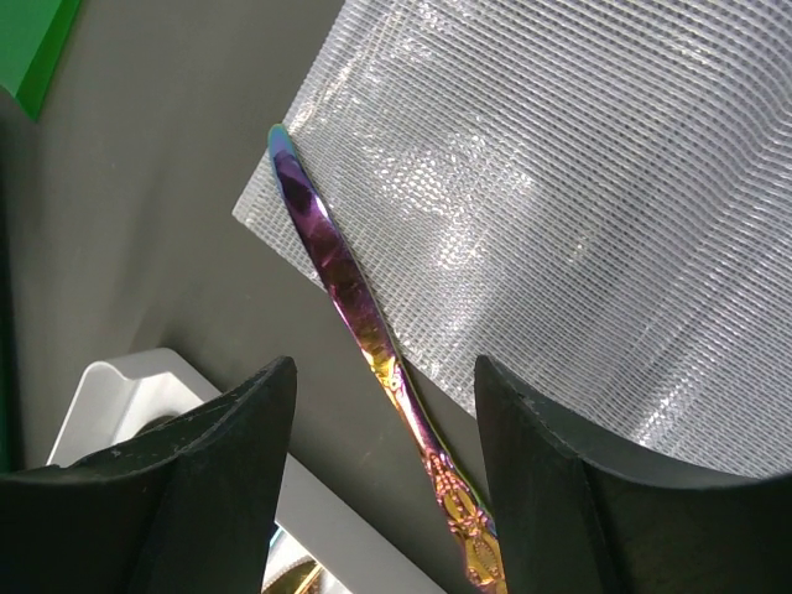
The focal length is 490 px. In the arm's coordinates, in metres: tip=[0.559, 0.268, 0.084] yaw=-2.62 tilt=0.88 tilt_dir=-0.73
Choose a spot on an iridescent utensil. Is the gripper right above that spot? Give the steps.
Iridescent utensil: at (468, 519)
Going straight down, the gripper lands at: (433, 344)
Error right in the picture ≈ 0.017 m
Error up in the picture ≈ -0.073 m
Picture right, in the arm's axes = (cos(yaw), sin(yaw)) = (cos(-2.62), sin(-2.62)) = (-0.867, -0.498)
Picture up, in the arm's axes = (-sin(yaw), cos(yaw)) = (0.498, -0.867)
Move = error right · picture right + error up · picture up = 0.017 · (-0.867, -0.498) + (-0.073) · (0.498, -0.867) = (-0.051, 0.055) m
New position = tip + move = (0.559, 0.268) + (-0.051, 0.055) = (0.508, 0.323) m
Distance to move = √((-0.051)² + 0.055²) = 0.075 m
Lined up (within 0.02 m)? 0.075 ≥ 0.02, so no
